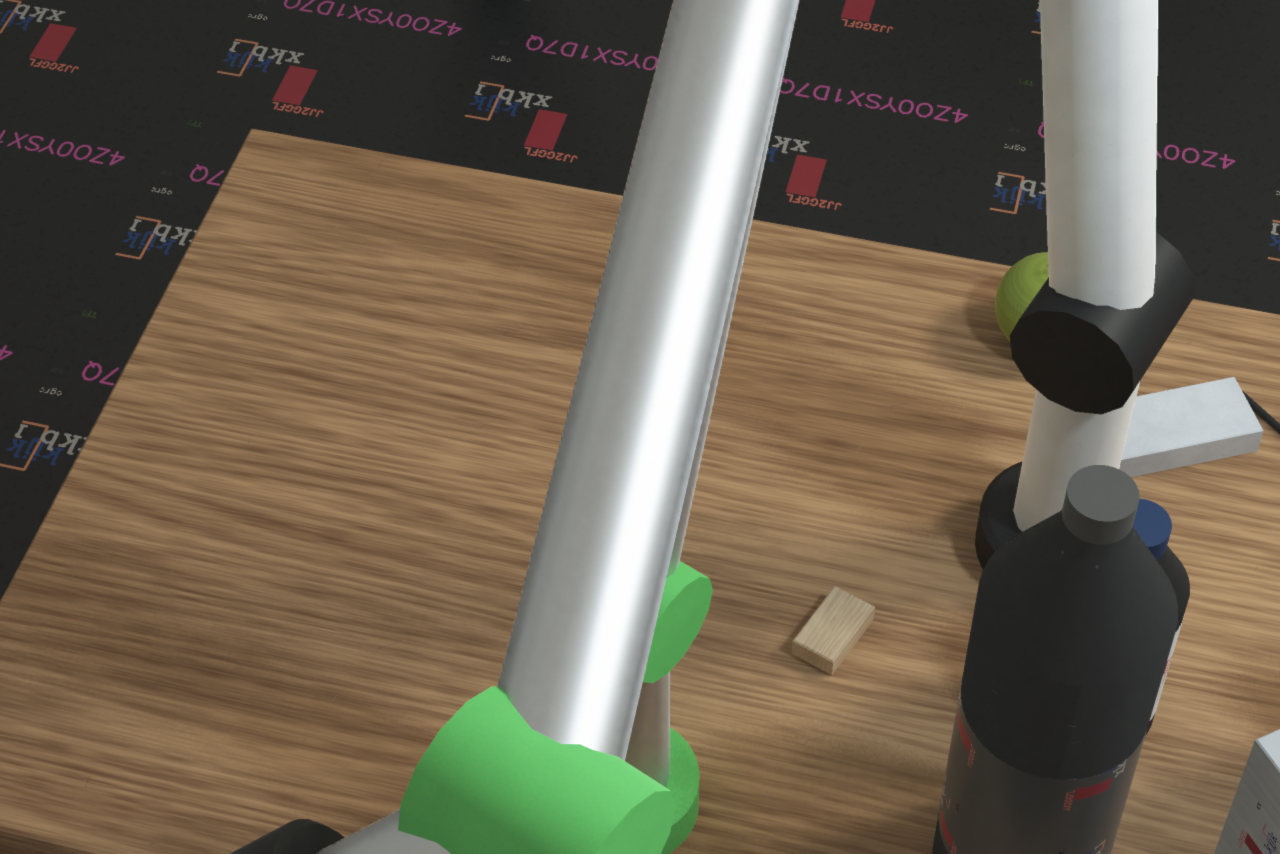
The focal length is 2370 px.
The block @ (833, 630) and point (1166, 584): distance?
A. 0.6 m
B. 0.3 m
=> B
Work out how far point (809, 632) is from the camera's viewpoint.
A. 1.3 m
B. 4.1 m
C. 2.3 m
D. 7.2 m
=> A
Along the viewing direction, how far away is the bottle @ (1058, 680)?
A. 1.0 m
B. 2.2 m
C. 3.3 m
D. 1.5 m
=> A
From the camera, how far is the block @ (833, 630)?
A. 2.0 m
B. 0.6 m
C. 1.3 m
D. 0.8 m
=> C
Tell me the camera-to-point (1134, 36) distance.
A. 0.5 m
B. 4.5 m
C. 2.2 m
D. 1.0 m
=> D
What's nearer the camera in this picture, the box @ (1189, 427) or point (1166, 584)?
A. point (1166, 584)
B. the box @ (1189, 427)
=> A
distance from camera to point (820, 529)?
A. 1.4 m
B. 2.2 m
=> A
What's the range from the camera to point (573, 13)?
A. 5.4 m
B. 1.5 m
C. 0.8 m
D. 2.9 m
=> D
